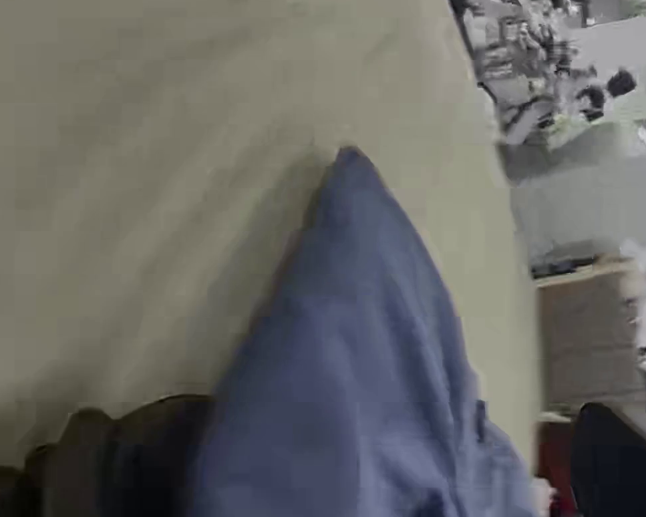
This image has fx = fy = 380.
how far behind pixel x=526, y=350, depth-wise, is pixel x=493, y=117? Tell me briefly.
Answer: Estimated 1.8 m.
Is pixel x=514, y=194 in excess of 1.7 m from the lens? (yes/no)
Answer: yes
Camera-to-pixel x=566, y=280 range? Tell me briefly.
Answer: Looks like 1.2 m.
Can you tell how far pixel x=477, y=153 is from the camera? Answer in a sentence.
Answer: The camera is 0.5 m from pixel x=477, y=153.
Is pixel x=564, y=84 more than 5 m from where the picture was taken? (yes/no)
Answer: no
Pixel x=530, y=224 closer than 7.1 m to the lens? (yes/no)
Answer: yes
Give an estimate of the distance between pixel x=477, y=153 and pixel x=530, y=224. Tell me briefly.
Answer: Around 3.0 m.
